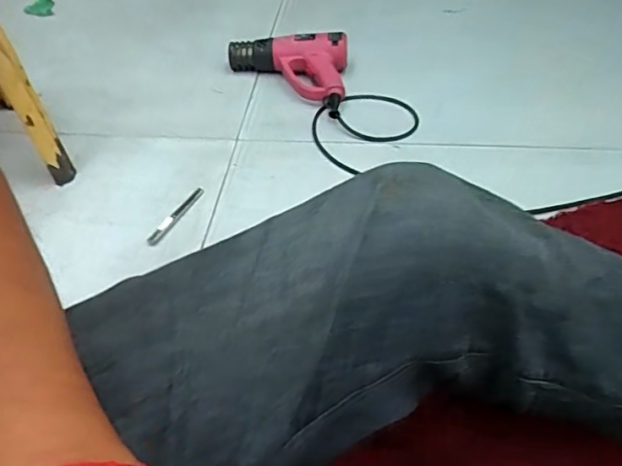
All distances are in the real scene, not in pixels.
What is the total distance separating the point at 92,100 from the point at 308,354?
0.90 metres

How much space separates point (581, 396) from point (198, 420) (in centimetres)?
27.2

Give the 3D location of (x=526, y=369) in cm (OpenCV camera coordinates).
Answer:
(15.1, 9.5, 37.3)

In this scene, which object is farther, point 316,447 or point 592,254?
point 592,254

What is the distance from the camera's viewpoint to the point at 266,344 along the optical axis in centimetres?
32.9

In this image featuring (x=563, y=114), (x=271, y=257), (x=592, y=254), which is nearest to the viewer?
(x=271, y=257)

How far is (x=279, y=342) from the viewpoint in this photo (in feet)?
1.08

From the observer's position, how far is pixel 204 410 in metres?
0.32

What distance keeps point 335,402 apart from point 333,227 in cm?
11.2

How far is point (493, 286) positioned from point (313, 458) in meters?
0.17

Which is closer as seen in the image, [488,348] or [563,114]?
[488,348]

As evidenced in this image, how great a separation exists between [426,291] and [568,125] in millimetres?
1455

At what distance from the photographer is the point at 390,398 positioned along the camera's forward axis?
358mm

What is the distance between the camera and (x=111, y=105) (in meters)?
1.05

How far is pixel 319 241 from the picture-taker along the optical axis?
13.50 inches

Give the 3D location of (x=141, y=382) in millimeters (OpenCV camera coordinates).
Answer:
(-103, 91, 325)

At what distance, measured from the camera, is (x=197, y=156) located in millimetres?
853

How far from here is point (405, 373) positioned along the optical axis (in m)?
0.36

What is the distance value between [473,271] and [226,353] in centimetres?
16.7

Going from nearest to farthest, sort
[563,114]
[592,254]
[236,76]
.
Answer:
[592,254], [236,76], [563,114]

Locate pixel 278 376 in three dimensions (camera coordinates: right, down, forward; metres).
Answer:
(-0.020, 0.087, 0.322)

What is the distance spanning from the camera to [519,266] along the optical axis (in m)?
0.36

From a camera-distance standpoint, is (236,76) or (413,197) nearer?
(413,197)
